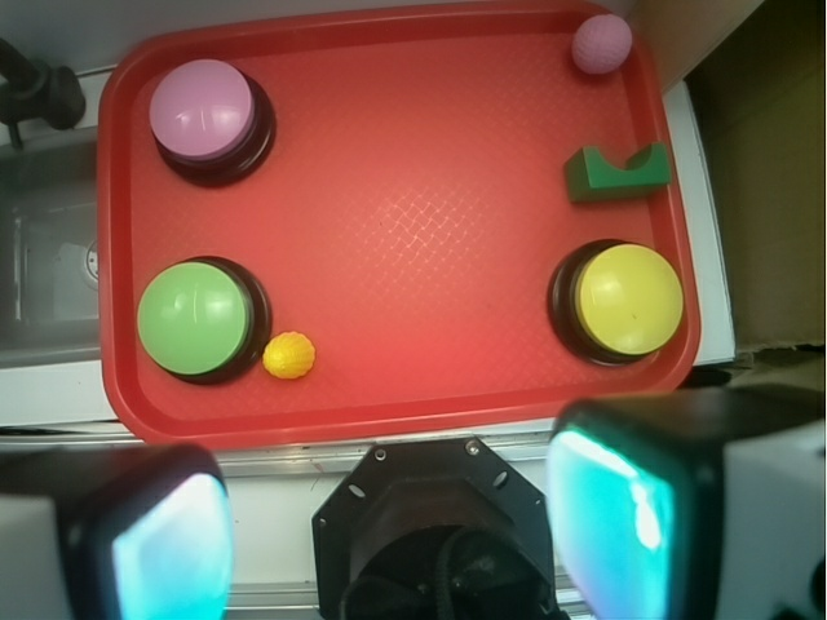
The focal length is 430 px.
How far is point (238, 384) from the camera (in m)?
0.298
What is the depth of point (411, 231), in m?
0.308
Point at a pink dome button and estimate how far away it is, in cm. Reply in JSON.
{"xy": [202, 110], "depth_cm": 28.5}
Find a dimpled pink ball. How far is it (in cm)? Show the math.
Location: (601, 43)
Edges: (571, 44), (632, 44)
Size in pixels = 632 − 571 = 61 px
Real size ≈ 4.2 cm
Distance = focal length × real size ÷ size in pixels = 430 × 4.2 ÷ 61 = 29.6 cm
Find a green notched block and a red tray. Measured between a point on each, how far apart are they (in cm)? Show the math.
Green notched block: at (615, 173), depth ≈ 28.5 cm
Red tray: at (388, 258), depth ≈ 30.6 cm
Difference across the image ≈ 16.6 cm
Depth difference = 30.6 − 28.5 = 2.1 cm
Total distance = √(difference across the image² + depth difference²) = √(16.6² + 2.1²) = 16.7 cm
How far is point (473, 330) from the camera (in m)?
0.305
